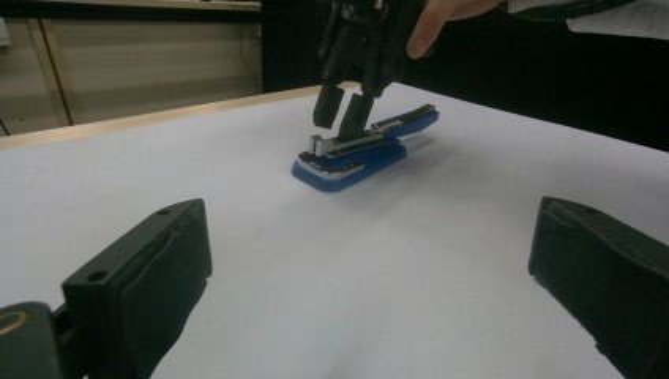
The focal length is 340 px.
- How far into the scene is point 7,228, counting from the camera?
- 225 mm
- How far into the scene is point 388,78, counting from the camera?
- 278 mm
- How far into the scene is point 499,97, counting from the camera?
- 880 mm
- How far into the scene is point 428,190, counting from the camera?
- 325 mm
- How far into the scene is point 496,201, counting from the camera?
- 321 mm
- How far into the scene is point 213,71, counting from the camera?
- 1692 mm
